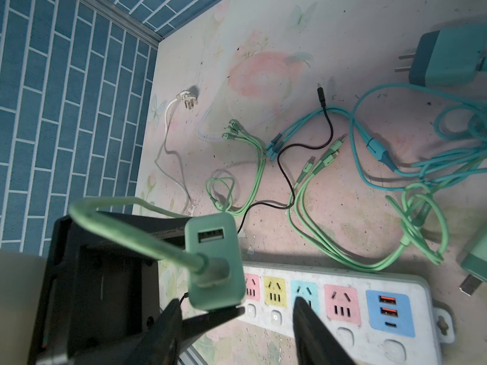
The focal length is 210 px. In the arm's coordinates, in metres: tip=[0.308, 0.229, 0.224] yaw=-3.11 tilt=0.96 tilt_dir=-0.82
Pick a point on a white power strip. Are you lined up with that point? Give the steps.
White power strip: pixel (348, 303)
Going straight down, the gripper lands at: (351, 263)
Gap right in the image: about -0.003 m
Gap up in the image: about -0.037 m
Image right, in the arm's axes = (cos(yaw), sin(yaw)) = (cos(-3.11), sin(-3.11)) = (-1.000, -0.032)
Image up, in the arm's axes = (-sin(yaw), cos(yaw)) = (0.032, -1.000)
Move = gap right * image right + gap up * image up = -0.003 * (-1.000, -0.032) + (-0.037) * (0.032, -1.000) = (0.002, 0.037) m
Goal = tip + move = (0.308, 0.229) + (0.002, 0.037) = (0.310, 0.266) m
Length of the move = sqrt(0.002^2 + 0.037^2) = 0.037 m
Lined up (within 0.02 m)? 0.037 >= 0.02, so no
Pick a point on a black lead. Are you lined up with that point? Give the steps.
Black lead: pixel (287, 176)
Going straight down, the gripper lands at: (351, 263)
Gap right in the image: about -0.076 m
Gap up in the image: about 0.112 m
Image right, in the arm's axes = (cos(yaw), sin(yaw)) = (cos(-3.11), sin(-3.11)) = (-1.000, -0.032)
Image up, in the arm's axes = (-sin(yaw), cos(yaw)) = (0.032, -1.000)
Move = gap right * image right + gap up * image up = -0.076 * (-1.000, -0.032) + 0.112 * (0.032, -1.000) = (0.080, -0.110) m
Goal = tip + move = (0.308, 0.229) + (0.080, -0.110) = (0.388, 0.119) m
Length of the move = sqrt(0.080^2 + (-0.110)^2) = 0.136 m
Lined up (within 0.02 m)? 0.136 >= 0.02, so no
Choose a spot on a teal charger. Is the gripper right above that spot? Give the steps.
Teal charger: pixel (449, 60)
Going straight down, the gripper lands at: (351, 263)
Gap right in the image: about 0.105 m
Gap up in the image: about 0.178 m
Image right, in the arm's axes = (cos(yaw), sin(yaw)) = (cos(-3.11), sin(-3.11)) = (-1.000, -0.032)
Image up, in the arm's axes = (-sin(yaw), cos(yaw)) = (0.032, -1.000)
Move = gap right * image right + gap up * image up = 0.105 * (-1.000, -0.032) + 0.178 * (0.032, -1.000) = (-0.099, -0.181) m
Goal = tip + move = (0.308, 0.229) + (-0.099, -0.181) = (0.209, 0.048) m
Length of the move = sqrt((-0.099)^2 + (-0.181)^2) = 0.206 m
Lined up (within 0.02 m)? 0.206 >= 0.02, so no
